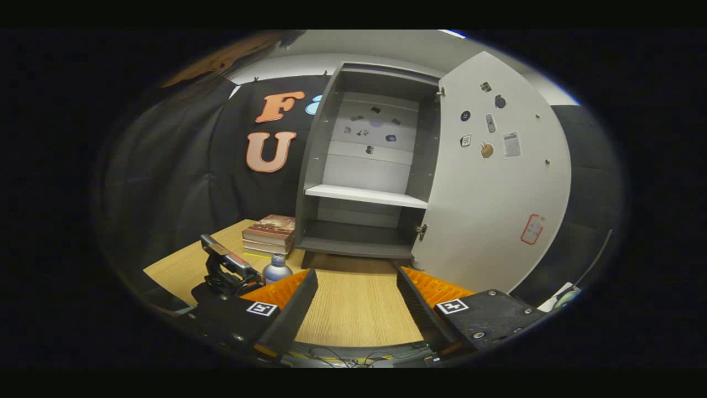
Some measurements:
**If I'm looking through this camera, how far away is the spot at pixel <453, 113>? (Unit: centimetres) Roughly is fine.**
The depth is 40 cm.

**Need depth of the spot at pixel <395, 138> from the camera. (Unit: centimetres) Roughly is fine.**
Roughly 79 cm.

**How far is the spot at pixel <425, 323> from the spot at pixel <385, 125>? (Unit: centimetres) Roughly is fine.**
91 cm or so.

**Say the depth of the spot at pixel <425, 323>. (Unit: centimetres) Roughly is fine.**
It's roughly 8 cm from the lens.

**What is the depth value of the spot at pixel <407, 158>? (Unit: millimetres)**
The spot at pixel <407, 158> sits about 822 mm away.

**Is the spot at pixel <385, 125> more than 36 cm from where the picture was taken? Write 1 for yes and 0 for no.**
1

